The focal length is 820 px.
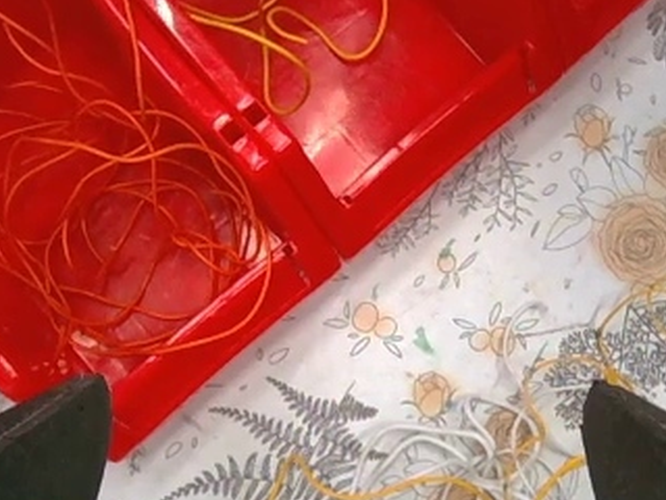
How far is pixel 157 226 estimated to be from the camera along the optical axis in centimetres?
35.6

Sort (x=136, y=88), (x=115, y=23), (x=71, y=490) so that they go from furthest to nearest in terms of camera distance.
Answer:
(x=136, y=88), (x=115, y=23), (x=71, y=490)

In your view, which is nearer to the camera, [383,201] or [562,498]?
[383,201]

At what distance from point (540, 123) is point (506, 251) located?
0.060 m

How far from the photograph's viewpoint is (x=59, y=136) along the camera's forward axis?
36.0cm

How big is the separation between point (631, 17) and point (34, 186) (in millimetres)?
278

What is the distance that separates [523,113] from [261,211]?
13.8 centimetres

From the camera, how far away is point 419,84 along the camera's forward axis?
36.7 cm

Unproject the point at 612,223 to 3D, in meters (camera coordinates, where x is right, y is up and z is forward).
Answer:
(0.125, 0.011, 0.363)

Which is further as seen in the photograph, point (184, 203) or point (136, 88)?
point (184, 203)

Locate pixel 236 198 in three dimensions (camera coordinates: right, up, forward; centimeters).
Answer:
(-3.8, 2.0, 32.5)

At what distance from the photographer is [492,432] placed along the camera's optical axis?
1.143ft

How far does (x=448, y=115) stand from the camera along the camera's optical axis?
320 mm

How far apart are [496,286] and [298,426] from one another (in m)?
0.106

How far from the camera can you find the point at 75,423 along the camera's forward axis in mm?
132

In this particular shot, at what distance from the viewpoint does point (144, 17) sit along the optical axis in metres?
0.291

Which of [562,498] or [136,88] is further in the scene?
[562,498]

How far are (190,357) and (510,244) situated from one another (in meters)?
0.149

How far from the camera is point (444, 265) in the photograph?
0.359 meters

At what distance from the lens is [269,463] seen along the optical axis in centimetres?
34.5

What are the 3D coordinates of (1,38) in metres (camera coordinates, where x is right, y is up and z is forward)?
(-0.131, 0.083, 0.330)

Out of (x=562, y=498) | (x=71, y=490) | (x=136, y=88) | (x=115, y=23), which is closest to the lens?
(x=71, y=490)

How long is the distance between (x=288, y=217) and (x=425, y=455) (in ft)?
0.407
